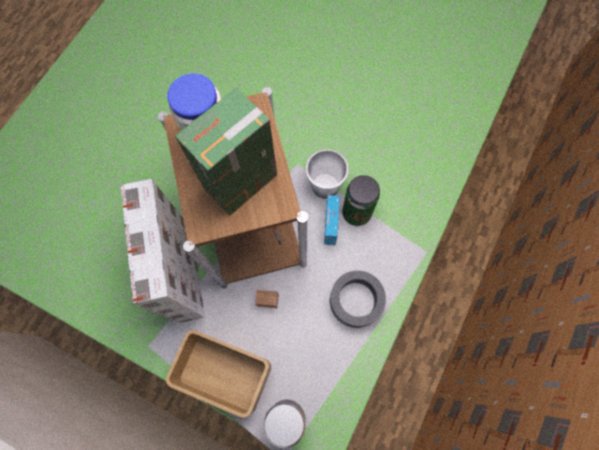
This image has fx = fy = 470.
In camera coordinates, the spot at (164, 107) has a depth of 113 cm.
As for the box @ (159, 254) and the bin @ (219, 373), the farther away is the bin.
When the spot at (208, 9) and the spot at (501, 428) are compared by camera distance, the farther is the spot at (208, 9).
